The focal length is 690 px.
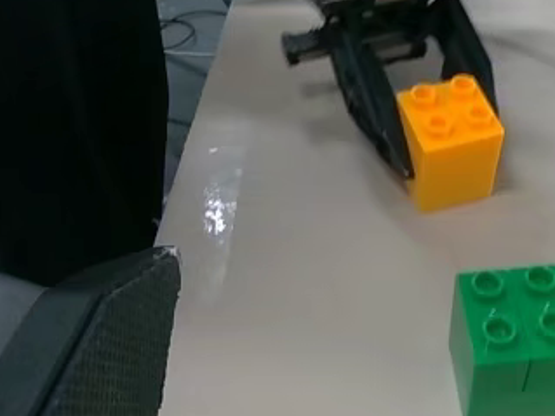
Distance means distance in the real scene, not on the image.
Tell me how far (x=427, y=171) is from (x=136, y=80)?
2.132 ft

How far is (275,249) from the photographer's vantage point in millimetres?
253

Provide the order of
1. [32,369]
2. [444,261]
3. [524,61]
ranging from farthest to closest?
[524,61]
[444,261]
[32,369]

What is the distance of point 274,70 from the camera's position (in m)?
0.331

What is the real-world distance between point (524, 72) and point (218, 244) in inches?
6.33

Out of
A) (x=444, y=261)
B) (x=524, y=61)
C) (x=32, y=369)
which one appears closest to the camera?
(x=32, y=369)

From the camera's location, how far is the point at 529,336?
0.575 ft

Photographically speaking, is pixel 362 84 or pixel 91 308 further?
pixel 362 84

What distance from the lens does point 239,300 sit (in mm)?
239

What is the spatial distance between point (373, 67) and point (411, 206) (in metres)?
0.055

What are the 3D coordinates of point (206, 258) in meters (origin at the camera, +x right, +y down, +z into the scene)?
(-0.025, 0.018, 0.254)

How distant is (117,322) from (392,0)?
0.744 ft

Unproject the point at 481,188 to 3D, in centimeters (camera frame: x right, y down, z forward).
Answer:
(7.6, -0.7, 25.1)

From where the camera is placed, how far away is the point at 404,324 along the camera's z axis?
22.3cm

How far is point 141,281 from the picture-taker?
87mm

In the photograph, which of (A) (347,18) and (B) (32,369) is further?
(A) (347,18)

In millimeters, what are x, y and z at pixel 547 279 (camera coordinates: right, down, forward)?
(75, 20, 186)

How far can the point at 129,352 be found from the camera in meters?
0.082

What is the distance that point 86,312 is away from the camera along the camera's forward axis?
76 millimetres

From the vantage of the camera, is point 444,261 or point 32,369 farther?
point 444,261

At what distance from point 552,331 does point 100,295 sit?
0.135 m

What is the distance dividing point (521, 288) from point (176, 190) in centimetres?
14.6

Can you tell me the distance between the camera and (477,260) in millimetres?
237
